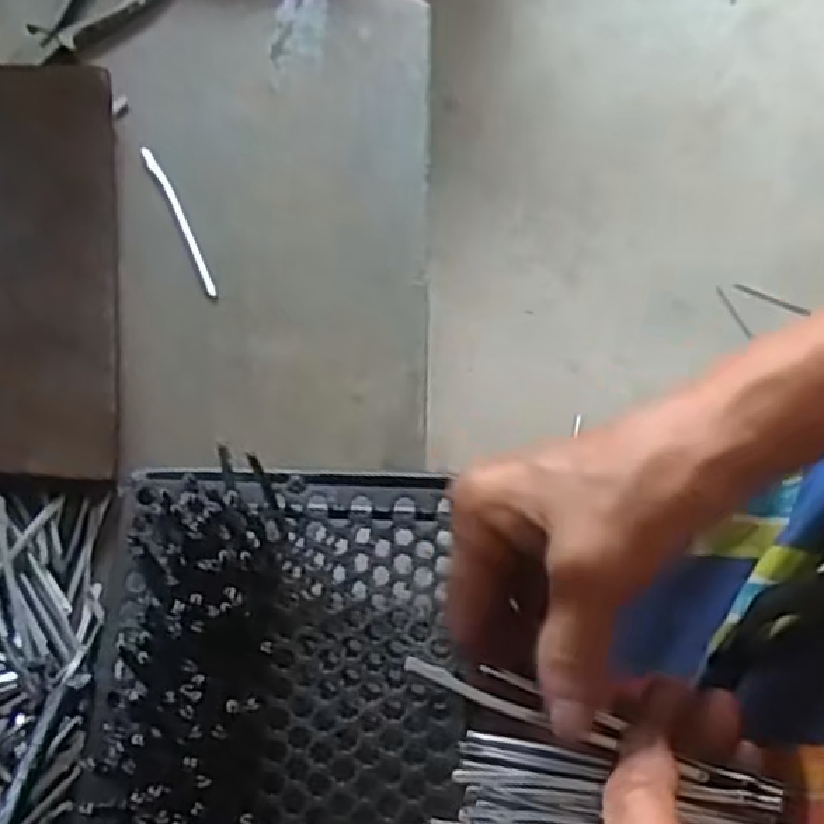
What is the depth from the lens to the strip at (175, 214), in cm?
55.0
